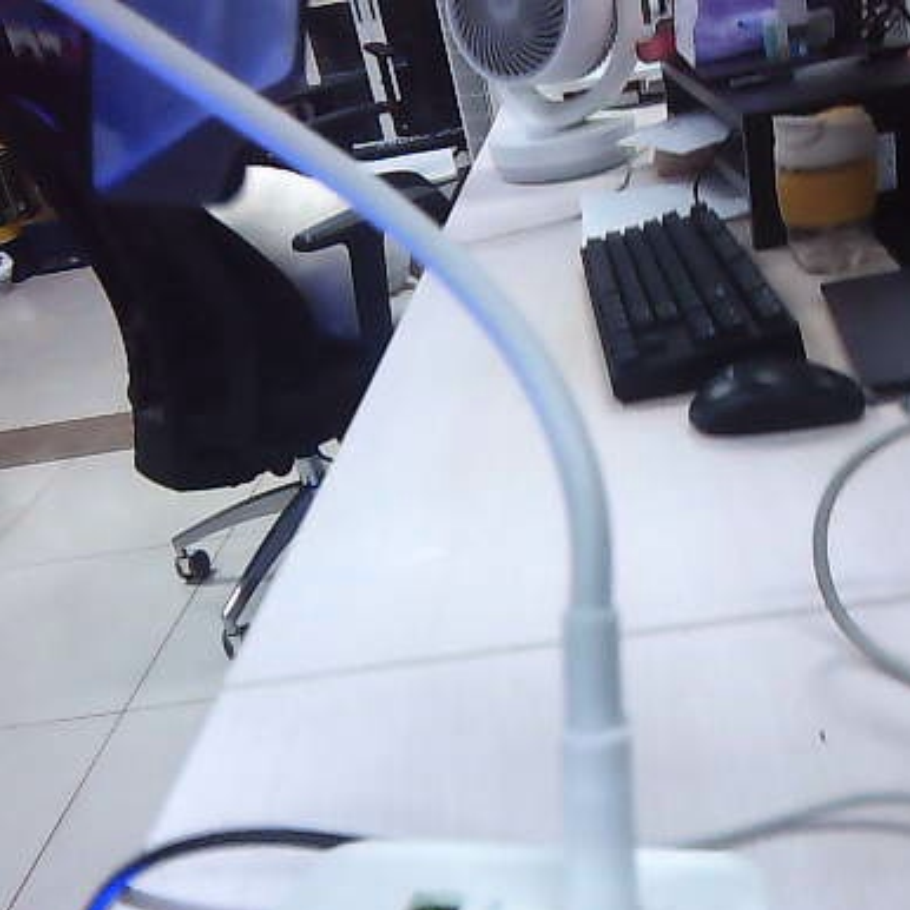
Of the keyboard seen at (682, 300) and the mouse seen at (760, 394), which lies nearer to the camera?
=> The mouse.
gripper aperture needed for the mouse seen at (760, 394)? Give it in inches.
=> 1.8 inches.
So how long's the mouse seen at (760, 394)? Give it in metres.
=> 0.104 metres.
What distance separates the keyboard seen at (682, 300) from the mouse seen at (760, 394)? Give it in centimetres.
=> 18.1 centimetres.
